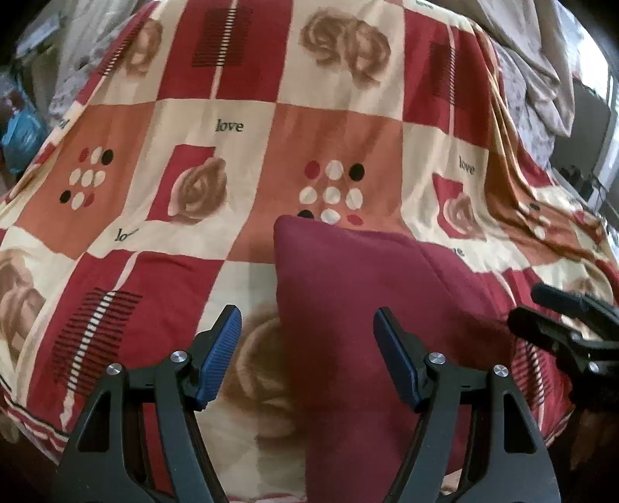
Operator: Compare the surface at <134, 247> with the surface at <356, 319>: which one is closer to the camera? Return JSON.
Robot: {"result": "surface at <356, 319>"}
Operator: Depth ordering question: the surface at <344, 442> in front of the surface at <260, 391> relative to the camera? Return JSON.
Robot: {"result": true}
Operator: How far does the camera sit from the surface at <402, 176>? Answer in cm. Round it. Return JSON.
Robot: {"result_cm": 40}
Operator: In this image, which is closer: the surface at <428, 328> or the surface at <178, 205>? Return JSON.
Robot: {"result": "surface at <428, 328>"}
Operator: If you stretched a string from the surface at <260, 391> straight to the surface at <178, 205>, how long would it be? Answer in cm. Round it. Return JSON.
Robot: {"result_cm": 32}
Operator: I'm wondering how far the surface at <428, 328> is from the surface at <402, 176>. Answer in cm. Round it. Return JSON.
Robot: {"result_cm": 33}
